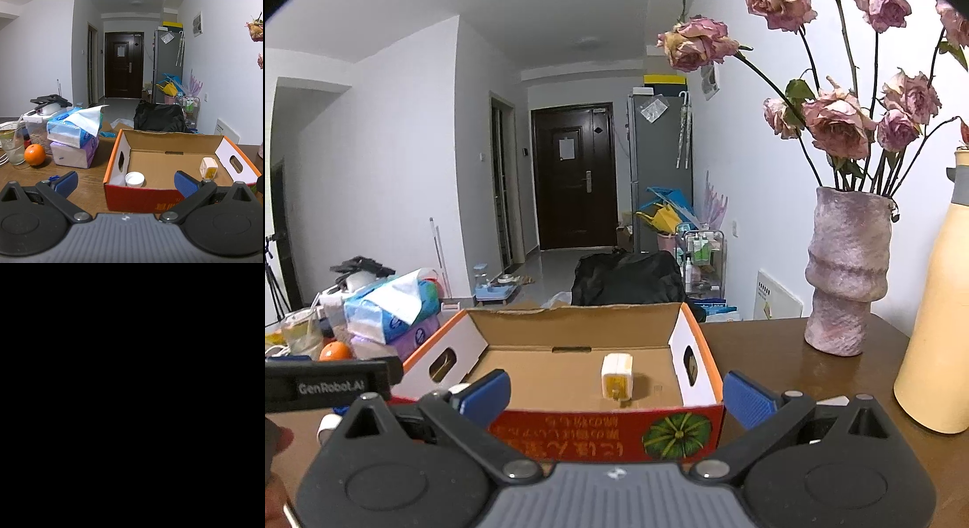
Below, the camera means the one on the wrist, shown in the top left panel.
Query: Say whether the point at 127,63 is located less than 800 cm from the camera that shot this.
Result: Yes
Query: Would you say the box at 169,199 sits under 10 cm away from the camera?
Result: No
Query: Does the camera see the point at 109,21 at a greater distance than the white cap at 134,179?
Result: Yes
